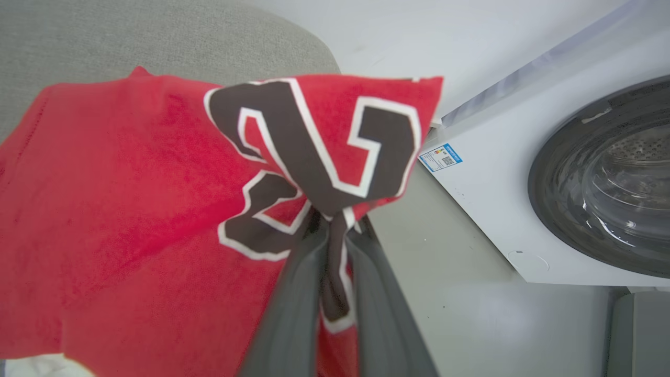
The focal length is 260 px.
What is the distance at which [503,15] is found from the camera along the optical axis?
42.3 centimetres

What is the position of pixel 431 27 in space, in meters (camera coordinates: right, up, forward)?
(0.173, 0.280, 0.449)

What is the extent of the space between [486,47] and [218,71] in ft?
1.642

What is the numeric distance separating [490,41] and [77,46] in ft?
1.923

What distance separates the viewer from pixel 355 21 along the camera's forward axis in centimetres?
43.8

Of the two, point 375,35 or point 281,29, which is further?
point 375,35

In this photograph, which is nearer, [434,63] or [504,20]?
[504,20]

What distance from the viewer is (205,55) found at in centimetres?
22.1

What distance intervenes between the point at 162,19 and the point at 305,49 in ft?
0.467

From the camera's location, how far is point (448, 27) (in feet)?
1.466

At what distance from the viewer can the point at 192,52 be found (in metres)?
0.216

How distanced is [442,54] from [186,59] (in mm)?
471

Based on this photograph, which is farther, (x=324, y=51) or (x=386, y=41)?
(x=386, y=41)

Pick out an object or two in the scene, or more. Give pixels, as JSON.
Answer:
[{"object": "garment", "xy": [130, 210]}, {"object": "white washing machine", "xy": [523, 156]}, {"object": "round glass door", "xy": [607, 178]}]

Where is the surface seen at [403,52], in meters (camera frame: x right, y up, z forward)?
(0.137, 0.259, 0.498)

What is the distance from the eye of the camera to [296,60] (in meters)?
0.277

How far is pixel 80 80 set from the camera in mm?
168

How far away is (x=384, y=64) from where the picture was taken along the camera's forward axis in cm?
52.6
